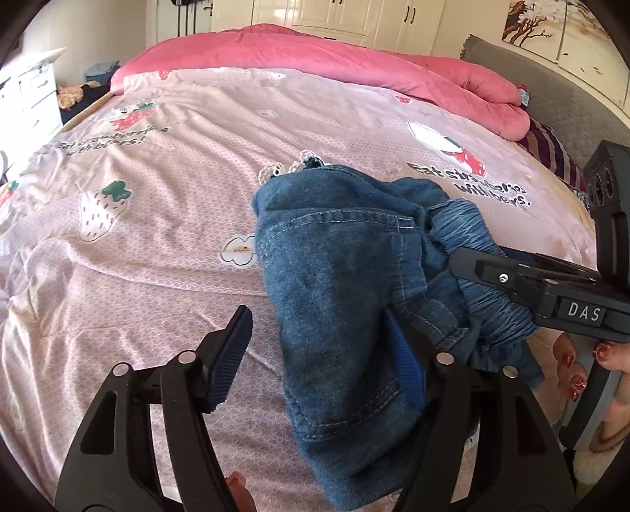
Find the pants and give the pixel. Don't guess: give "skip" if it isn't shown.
(339, 284)
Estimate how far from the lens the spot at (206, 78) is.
15.9 inches or so.
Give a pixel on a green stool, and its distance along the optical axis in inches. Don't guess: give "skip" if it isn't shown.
skip
